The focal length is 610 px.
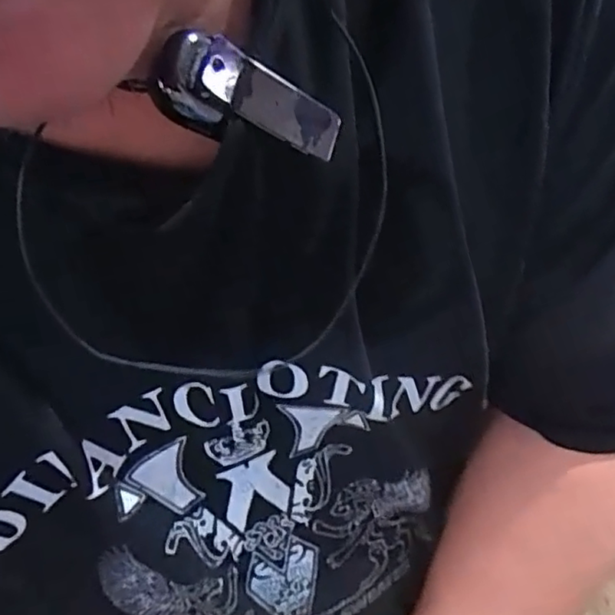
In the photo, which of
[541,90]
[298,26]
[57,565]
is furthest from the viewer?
[57,565]

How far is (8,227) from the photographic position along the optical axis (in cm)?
18.2

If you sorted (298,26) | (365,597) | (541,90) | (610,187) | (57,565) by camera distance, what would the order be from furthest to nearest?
(365,597)
(57,565)
(610,187)
(541,90)
(298,26)

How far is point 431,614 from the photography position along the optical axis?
1.171 ft

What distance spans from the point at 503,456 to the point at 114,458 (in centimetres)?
22.0

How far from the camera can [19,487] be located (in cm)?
22.6

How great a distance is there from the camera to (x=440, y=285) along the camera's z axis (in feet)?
0.76

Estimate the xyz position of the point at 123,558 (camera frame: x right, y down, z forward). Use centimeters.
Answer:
(-8.2, 11.2, 27.3)

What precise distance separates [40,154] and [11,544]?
0.16 metres

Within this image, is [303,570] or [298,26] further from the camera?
[303,570]

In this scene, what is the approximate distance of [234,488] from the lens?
27.5 cm

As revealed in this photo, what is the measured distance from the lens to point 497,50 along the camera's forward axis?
0.20 meters

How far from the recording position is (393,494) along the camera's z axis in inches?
12.56

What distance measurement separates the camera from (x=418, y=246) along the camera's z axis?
222 mm

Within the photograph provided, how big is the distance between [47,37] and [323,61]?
0.10 meters

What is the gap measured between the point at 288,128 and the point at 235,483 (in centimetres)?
16.3

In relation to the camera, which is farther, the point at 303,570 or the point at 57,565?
the point at 303,570

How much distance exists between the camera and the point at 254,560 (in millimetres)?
297

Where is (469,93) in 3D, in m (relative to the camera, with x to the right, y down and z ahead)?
(0.056, -0.074, 0.211)

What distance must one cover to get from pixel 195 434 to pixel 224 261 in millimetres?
93

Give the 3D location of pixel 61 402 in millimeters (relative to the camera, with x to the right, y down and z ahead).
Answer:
(-87, 34, 214)

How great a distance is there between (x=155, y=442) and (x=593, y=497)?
0.775ft

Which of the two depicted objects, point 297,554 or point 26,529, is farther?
point 297,554
